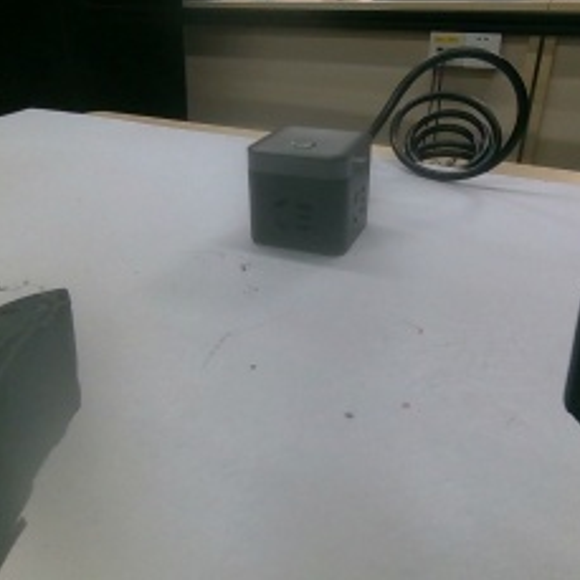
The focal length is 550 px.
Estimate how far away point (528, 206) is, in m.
0.366
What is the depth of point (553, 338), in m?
0.235
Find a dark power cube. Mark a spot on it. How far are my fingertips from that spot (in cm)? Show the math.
Where the fingertips would meet: at (316, 307), depth: about 11.2 cm
Dark power cube: at (307, 163), depth: about 28.9 cm
Ahead = object depth - fingertip depth = 28.9 - 11.2 = 17.7 cm
Right of the fingertips: about 1.0 cm
Down from the fingertips: about -6.5 cm
Straight-line distance = sqrt(ahead^2 + right^2 + down^2) = sqrt(17.7^2 + 1.0^2 + (-6.5)^2) = 18.9 cm
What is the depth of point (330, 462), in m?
0.180
